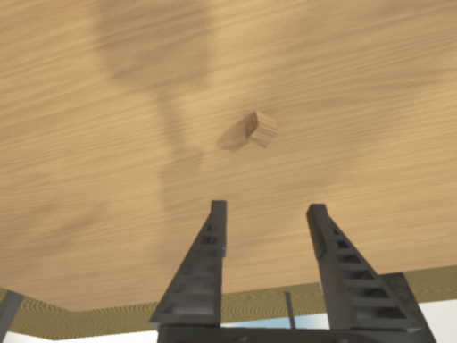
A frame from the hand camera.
The side of the gripper that the spot at [231, 68] is on is the left.
Measured at the fingertips, my distance to the cube is 10.2 cm.
The sideways correction needed to align the end effector with the spot at [417, 231] is 29.3 cm to the right.
